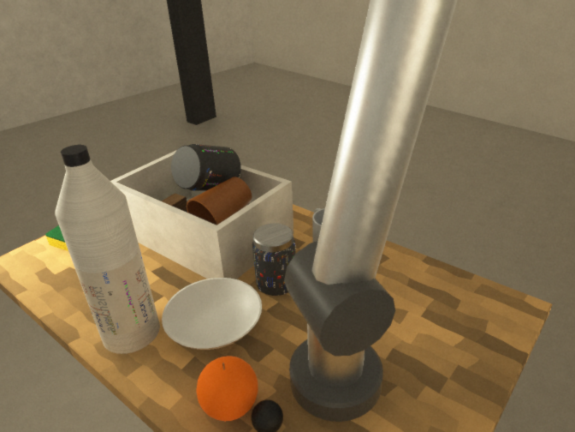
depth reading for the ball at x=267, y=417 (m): 0.552
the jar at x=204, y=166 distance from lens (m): 0.829
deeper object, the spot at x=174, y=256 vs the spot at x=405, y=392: spot at x=174, y=256
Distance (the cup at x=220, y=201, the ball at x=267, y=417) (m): 0.386
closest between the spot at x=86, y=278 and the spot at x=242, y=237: spot at x=86, y=278
